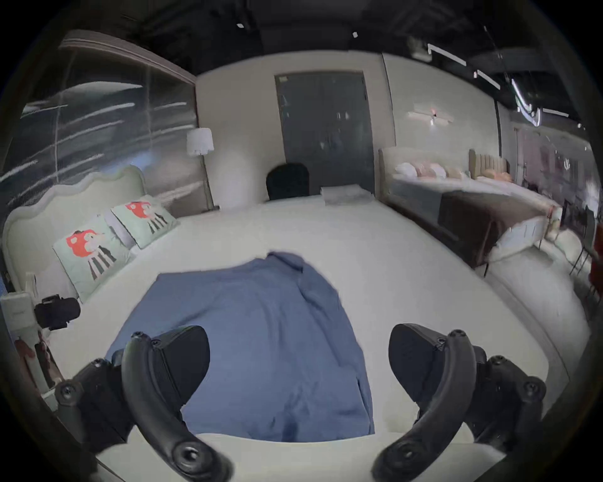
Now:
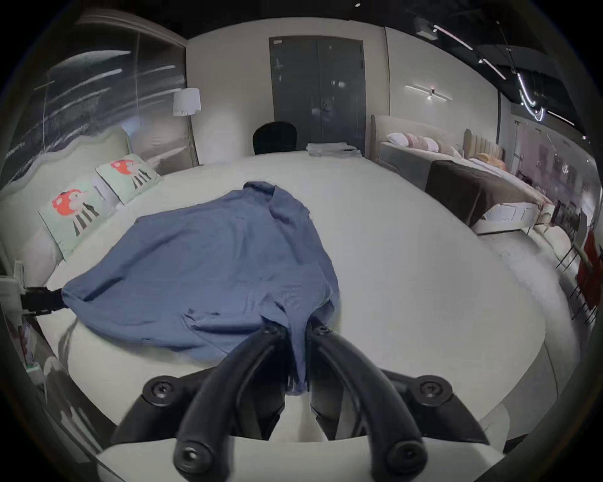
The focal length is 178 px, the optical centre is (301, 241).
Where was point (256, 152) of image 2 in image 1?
[270, 195]
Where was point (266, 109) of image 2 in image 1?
[276, 148]
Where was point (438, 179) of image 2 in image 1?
[450, 213]
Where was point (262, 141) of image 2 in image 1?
[276, 186]
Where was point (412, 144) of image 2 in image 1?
[420, 174]
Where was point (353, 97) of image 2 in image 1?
[360, 131]
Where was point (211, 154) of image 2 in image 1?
[225, 195]
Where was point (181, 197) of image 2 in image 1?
[203, 255]
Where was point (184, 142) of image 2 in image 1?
[198, 179]
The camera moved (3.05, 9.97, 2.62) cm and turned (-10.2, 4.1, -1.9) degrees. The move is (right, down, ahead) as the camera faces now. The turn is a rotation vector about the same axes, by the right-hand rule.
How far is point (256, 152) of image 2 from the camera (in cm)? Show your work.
In image 1: (270, 195)
Lens distortion: too large to triangulate
Depth by eye ≈ 171.2 cm
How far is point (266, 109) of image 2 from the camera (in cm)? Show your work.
In image 1: (276, 148)
Lens distortion: too large to triangulate
Depth by eye ≈ 214.6 cm
